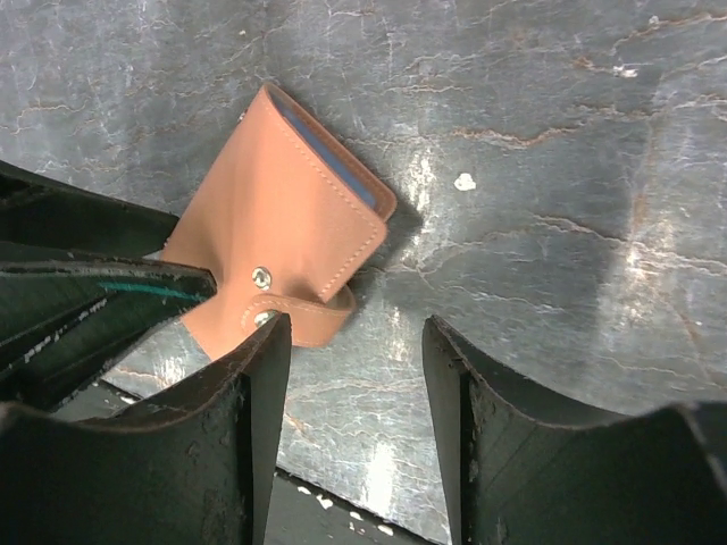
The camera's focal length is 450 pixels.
the card holder at (286, 215) left-right offset relative to the gripper - Left 25 mm.
the card holder at (286, 215) ahead of fingertips along the approach axis - 41 mm.
